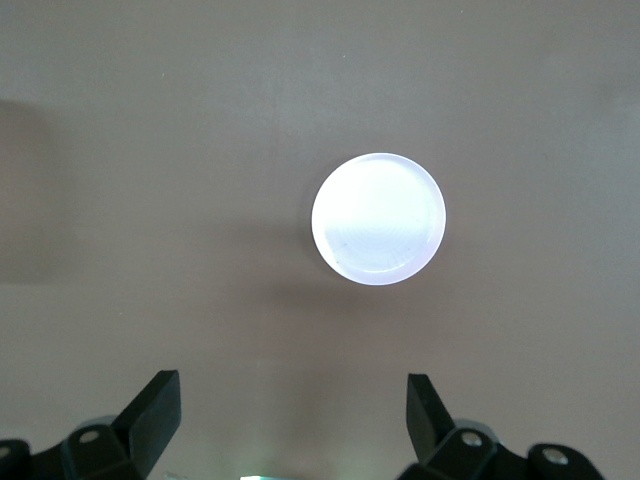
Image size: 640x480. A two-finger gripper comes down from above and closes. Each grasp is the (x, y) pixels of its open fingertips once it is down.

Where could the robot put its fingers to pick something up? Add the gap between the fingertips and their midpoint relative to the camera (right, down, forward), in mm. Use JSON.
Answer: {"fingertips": [[374, 294], [378, 255]], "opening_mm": 59, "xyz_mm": [78, 48, 562]}

